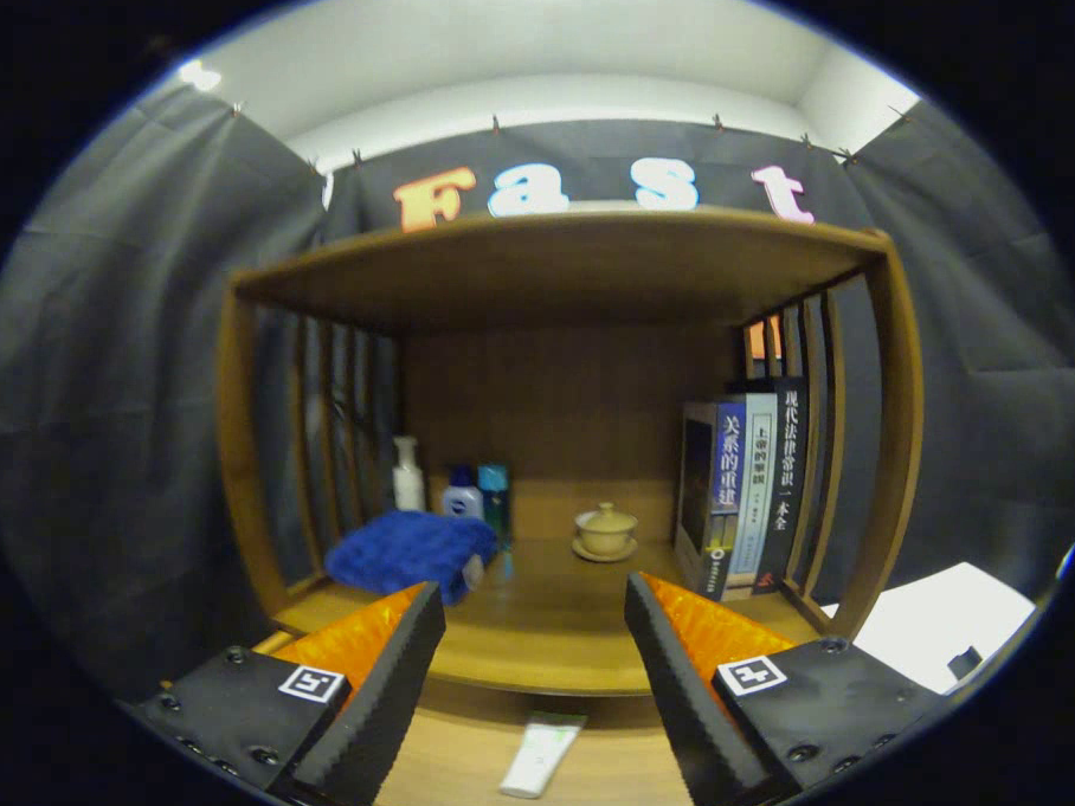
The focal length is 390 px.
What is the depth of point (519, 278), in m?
0.364
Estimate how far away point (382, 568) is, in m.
0.402
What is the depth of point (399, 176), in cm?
98.7
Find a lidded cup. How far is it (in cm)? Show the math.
Location: (607, 532)
Endpoints: (577, 531), (636, 534)
Span in the image = √((636 − 577)² + (534 − 531)²) = 59 px
Actual span ≈ 8.2 cm
Distance = focal length × actual span ÷ span in the image = 390 × 8.2 ÷ 59 = 54.2 cm
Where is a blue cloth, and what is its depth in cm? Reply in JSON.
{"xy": [410, 553], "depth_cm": 42.3}
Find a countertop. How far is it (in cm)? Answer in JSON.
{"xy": [549, 632], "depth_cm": 33.9}
